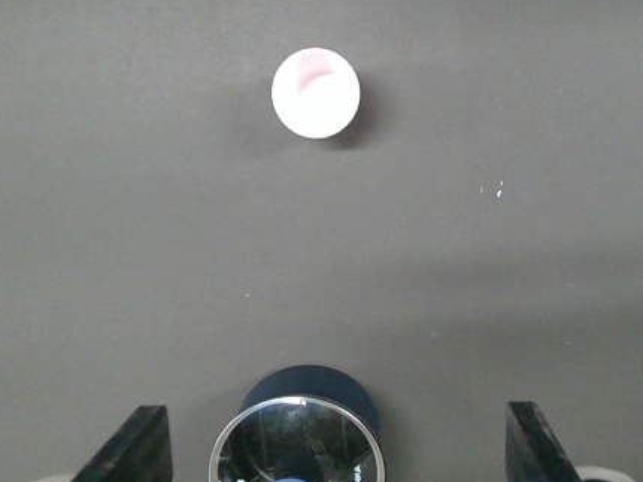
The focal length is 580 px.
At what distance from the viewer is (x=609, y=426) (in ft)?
2.042

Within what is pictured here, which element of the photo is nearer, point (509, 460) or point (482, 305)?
point (509, 460)

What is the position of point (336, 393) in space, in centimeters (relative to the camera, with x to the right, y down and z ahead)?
(1.6, 15.4, 59.1)

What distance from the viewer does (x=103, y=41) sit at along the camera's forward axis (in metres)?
0.589

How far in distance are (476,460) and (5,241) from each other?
1.852 ft

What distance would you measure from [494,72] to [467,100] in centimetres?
3.8

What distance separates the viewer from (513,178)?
0.578 meters

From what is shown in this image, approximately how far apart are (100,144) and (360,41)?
285 mm

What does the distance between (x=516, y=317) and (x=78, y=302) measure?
1.546 ft

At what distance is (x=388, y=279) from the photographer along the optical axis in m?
0.612

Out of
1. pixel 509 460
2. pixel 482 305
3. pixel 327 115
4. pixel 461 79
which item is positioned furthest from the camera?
pixel 482 305

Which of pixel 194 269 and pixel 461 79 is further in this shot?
pixel 194 269

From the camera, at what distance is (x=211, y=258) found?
0.625m

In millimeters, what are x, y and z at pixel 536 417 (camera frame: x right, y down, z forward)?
(53, 43, 138)

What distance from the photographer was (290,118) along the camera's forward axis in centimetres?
50.8

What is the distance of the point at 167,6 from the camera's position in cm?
57.7

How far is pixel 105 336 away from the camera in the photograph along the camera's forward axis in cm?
65.2

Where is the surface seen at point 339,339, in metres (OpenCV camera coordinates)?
(0.020, 0.106, 0.630)

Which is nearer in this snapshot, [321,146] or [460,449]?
[321,146]

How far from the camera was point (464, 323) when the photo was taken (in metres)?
0.614

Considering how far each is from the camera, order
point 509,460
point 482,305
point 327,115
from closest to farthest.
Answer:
1. point 509,460
2. point 327,115
3. point 482,305

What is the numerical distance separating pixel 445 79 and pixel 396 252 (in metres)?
0.184

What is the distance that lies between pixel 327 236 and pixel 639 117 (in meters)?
0.342
